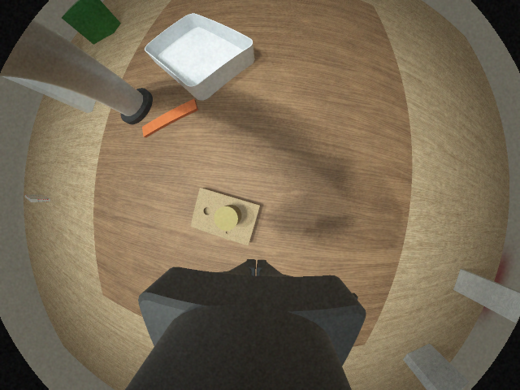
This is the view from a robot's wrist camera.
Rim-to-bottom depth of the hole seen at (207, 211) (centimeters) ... 0.9
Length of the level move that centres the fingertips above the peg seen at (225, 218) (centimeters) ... 5.6
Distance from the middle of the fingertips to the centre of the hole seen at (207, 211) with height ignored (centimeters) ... 9.7
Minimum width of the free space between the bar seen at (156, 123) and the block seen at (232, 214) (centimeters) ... 15.2
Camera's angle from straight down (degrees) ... 2
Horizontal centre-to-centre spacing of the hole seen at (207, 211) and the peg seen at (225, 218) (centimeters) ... 4.2
